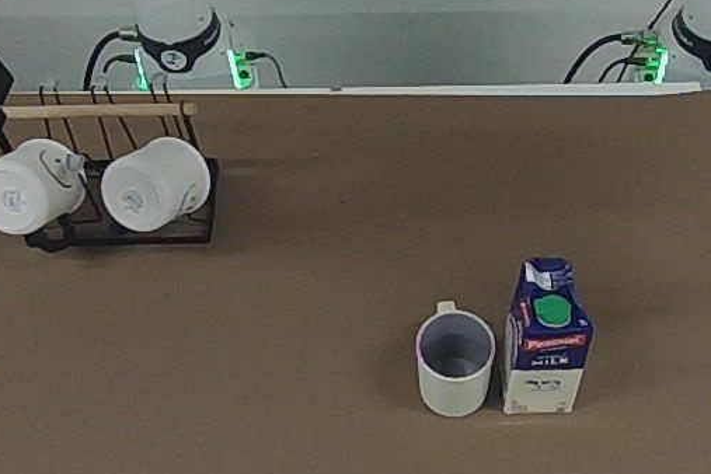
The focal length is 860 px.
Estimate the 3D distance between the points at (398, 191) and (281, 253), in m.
0.18
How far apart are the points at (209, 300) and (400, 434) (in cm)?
29.0
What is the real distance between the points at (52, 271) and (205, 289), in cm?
19.0
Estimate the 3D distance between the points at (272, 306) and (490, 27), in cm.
112.0
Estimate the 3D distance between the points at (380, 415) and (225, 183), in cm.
39.6
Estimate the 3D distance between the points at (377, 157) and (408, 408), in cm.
38.1
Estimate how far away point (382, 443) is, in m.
0.93
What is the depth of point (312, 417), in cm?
94.7
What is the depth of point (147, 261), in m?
1.07
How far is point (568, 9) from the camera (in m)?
1.91
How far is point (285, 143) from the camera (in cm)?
118.9
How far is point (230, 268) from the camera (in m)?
1.06
